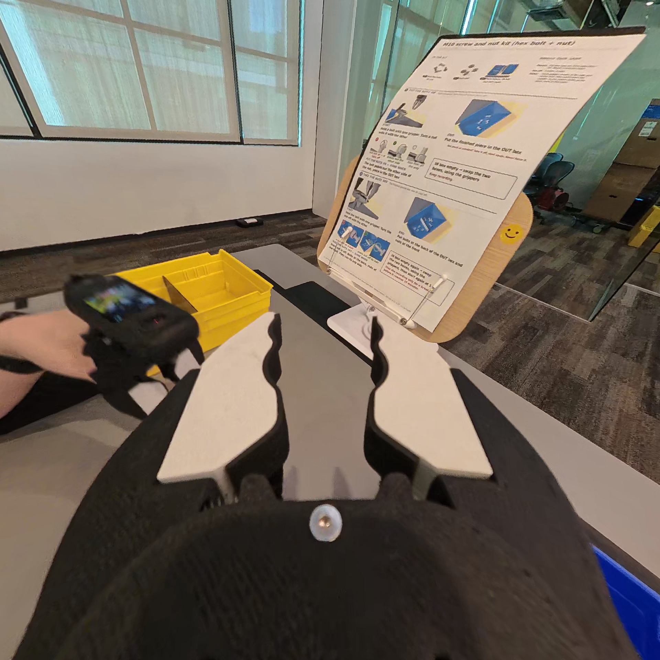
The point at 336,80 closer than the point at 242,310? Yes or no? no
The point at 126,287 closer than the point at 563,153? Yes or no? yes
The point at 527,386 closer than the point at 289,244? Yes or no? yes
